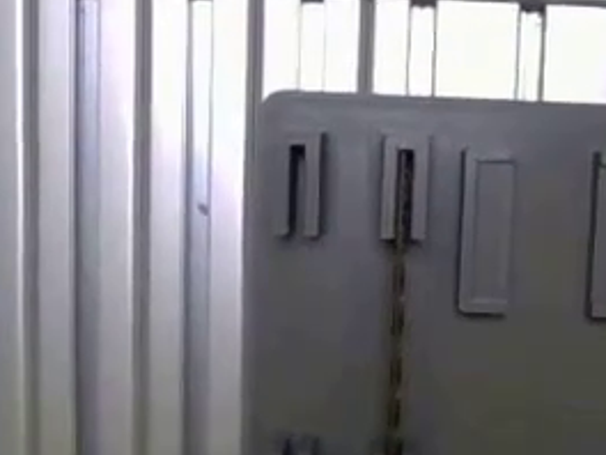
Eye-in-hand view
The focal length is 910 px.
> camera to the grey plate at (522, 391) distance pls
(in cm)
Approximately 32.2 cm.
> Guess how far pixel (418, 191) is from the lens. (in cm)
Approximately 30.3 cm.
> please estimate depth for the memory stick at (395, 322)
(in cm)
Approximately 32.2 cm.
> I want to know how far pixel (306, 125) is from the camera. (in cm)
Approximately 31.9 cm.
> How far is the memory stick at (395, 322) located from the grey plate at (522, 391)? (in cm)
Approximately 5.3 cm.
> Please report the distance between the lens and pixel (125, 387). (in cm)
Approximately 34.2 cm.
